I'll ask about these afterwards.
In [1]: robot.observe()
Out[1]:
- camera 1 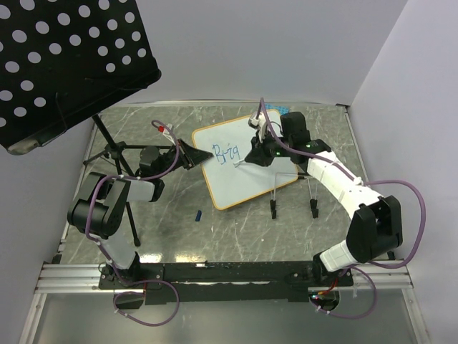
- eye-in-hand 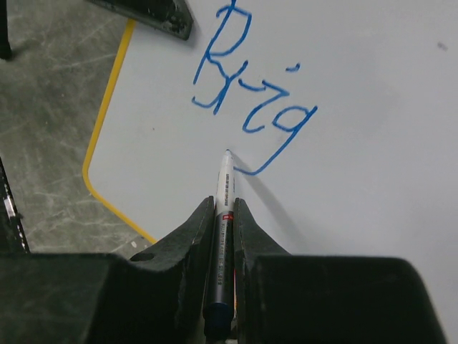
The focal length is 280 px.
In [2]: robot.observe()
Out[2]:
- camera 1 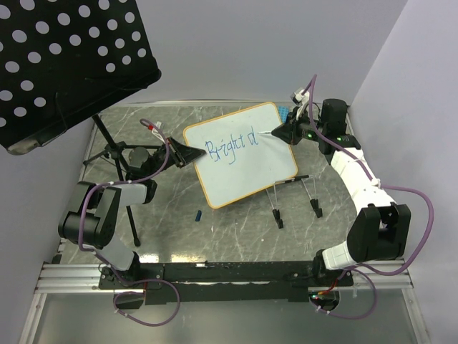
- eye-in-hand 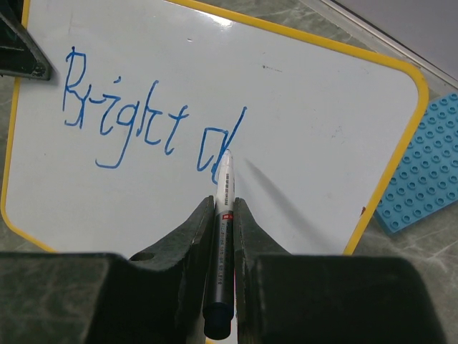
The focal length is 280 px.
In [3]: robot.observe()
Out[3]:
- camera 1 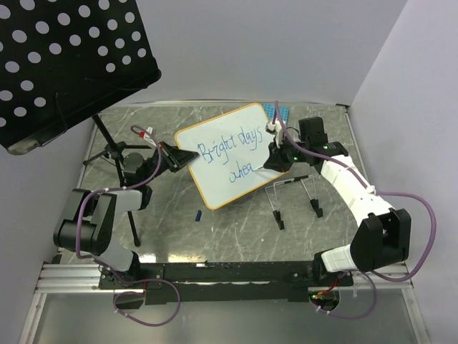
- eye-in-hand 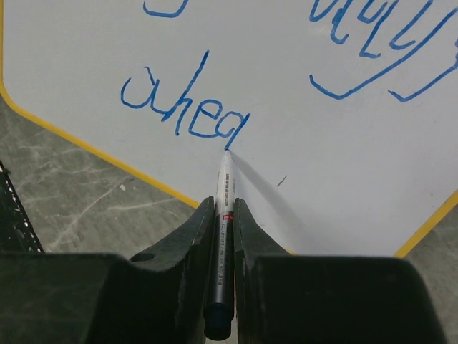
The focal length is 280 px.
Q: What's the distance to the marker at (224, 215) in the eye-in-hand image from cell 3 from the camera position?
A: 134 millimeters
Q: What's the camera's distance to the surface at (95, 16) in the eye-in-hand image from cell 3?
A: 188 millimeters
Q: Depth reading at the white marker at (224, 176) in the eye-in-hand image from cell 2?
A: 163 millimeters
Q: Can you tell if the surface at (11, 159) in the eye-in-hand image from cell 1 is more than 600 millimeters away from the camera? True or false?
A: False
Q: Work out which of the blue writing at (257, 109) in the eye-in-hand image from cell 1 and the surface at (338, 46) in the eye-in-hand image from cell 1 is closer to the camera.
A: The surface at (338, 46) in the eye-in-hand image from cell 1
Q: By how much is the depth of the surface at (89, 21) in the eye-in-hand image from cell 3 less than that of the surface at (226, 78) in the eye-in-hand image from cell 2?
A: 43 millimeters
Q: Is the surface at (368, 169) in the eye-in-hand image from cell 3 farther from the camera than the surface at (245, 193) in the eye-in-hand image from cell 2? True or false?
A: False
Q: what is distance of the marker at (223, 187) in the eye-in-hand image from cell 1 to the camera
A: 154 millimeters
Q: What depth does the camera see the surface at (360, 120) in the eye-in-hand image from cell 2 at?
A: 204 millimeters
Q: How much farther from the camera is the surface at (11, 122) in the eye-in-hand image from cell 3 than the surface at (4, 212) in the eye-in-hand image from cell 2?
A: 62 millimeters
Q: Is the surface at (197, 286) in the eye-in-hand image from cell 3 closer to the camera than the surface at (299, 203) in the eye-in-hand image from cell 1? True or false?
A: True
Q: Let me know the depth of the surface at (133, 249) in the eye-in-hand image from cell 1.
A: 343 millimeters
